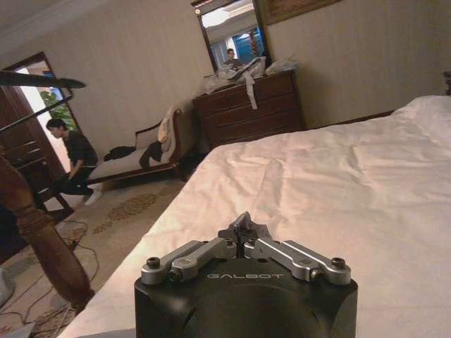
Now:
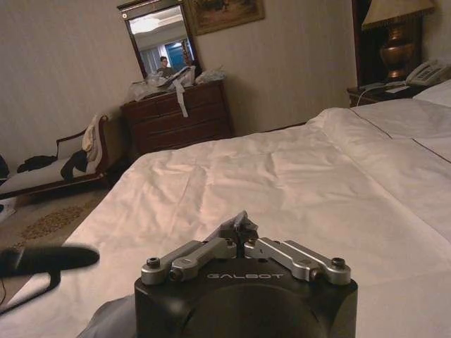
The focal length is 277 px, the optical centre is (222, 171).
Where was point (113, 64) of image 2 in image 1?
[185, 59]
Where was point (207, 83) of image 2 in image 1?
[277, 73]
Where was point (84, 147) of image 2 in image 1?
[160, 139]
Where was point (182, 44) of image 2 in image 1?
[250, 34]
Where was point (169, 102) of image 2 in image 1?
[239, 94]
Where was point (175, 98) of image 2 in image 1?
[244, 90]
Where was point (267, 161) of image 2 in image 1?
[349, 155]
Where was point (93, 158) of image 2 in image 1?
[167, 148]
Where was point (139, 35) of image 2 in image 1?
[210, 29]
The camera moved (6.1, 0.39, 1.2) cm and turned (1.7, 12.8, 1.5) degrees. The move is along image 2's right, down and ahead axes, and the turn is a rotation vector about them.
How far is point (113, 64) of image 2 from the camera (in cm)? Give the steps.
Same point in image 1: (185, 59)
Lens distortion: small
With the camera's turn undone = (185, 59) rotated by (-1.7, -12.8, -1.5) degrees = (117, 64)
Shift in x = 117 - 113 = 4 px, too small to triangulate
Depth ≈ 338.3 cm
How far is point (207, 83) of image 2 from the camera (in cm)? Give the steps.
Same point in image 1: (277, 73)
Lens distortion: small
With the camera's turn undone = (277, 73) rotated by (-1.7, -12.8, -1.5) degrees = (212, 83)
Shift in x = 212 - 207 = 5 px, too small to triangulate
Depth ≈ 295.6 cm
